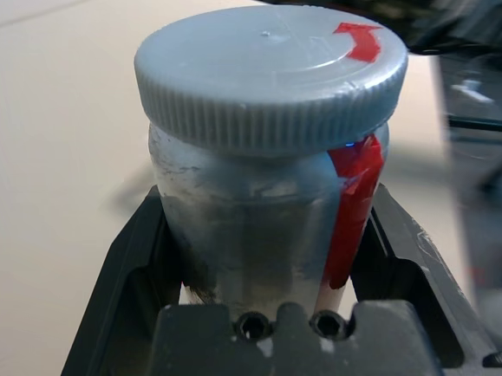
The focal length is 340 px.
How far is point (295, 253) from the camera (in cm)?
7.6
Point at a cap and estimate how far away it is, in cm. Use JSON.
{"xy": [264, 81], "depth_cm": 5.9}
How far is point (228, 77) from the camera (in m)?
0.060
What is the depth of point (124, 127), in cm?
32.9
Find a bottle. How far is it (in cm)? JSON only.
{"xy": [268, 99], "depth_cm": 5.5}
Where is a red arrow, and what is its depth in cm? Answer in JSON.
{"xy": [367, 48], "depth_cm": 6.8}
